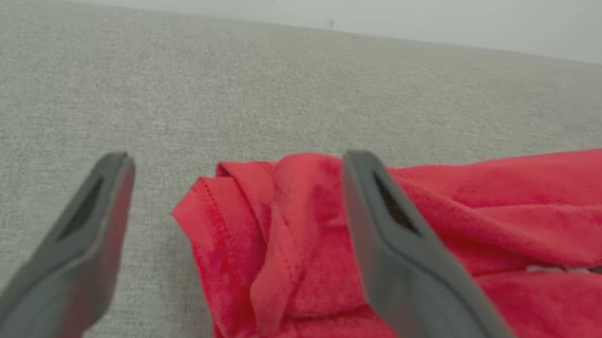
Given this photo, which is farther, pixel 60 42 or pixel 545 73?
pixel 545 73

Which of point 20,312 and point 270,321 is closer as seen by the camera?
point 20,312

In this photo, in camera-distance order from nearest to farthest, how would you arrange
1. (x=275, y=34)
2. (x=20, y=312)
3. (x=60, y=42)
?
(x=20, y=312) < (x=60, y=42) < (x=275, y=34)

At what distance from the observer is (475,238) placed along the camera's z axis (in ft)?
0.71

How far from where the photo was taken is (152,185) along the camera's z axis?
229 millimetres

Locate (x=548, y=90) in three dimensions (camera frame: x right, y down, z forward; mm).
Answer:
(185, -61, 418)

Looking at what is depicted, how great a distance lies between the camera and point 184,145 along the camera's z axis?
25.4cm

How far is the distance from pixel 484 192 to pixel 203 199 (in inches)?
5.40

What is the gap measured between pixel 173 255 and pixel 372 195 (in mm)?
133

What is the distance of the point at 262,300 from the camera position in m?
0.16

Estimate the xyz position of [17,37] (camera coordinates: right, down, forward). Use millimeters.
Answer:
(-180, -82, 302)

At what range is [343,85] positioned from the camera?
0.34 m

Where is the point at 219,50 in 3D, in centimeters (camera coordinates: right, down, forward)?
(-5.6, -8.1, 34.6)

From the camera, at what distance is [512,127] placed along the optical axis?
1.145ft

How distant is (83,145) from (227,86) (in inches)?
3.87

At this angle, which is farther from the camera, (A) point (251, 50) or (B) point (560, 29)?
(B) point (560, 29)

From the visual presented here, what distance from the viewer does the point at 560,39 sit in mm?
816

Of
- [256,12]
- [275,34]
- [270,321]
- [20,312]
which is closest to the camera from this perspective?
[20,312]

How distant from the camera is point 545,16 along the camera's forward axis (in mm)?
783

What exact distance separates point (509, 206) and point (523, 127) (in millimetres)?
133

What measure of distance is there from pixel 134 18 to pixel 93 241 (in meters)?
0.33

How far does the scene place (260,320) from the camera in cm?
15.9

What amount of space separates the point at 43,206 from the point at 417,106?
22.9cm
